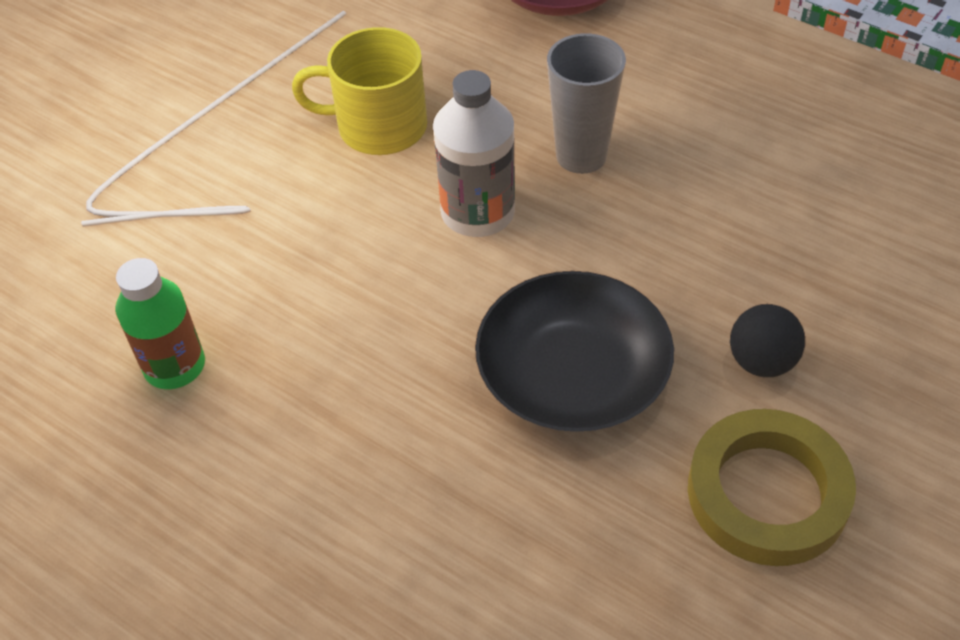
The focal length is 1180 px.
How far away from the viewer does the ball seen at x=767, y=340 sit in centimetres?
88.0 centimetres.
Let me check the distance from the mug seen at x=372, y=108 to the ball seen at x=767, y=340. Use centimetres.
40.1 centimetres.
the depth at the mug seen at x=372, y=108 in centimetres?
103.8 centimetres.
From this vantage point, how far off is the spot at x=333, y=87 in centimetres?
104.8 centimetres.
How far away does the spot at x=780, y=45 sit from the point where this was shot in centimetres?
115.9 centimetres.
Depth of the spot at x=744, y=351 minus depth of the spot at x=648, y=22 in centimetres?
-29.6 centimetres.
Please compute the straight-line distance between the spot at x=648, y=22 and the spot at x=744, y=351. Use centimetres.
43.9 centimetres.
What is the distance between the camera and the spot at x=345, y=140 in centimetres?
109.1 centimetres.
